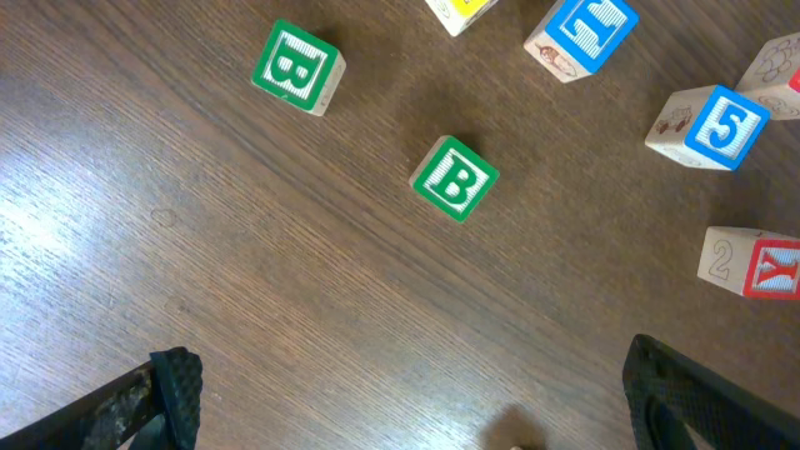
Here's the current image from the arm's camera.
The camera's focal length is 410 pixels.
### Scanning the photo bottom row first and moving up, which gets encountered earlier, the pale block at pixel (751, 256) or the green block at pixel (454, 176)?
the pale block

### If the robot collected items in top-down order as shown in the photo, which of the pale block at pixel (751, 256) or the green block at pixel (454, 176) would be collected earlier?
the green block

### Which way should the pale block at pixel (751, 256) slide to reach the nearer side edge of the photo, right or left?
right

